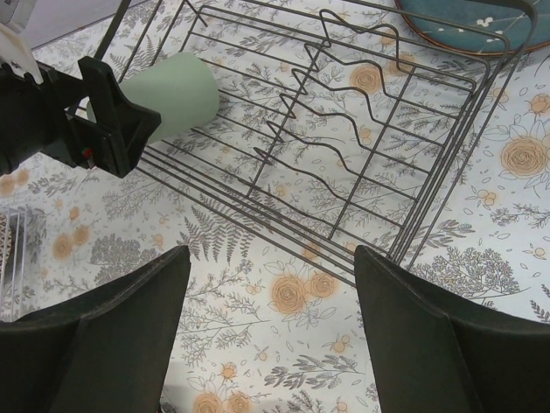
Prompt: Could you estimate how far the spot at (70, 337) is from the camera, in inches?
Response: 2.5 in

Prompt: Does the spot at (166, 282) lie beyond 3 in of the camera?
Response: Yes

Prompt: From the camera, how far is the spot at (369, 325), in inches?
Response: 5.0 in

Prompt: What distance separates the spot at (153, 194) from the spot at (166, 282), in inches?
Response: 15.2 in

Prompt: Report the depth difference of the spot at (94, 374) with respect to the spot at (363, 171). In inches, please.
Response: -11.6 in

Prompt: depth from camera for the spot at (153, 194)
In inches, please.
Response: 18.8 in

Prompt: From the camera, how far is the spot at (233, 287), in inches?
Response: 16.4 in

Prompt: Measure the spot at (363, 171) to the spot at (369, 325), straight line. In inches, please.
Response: 10.2 in

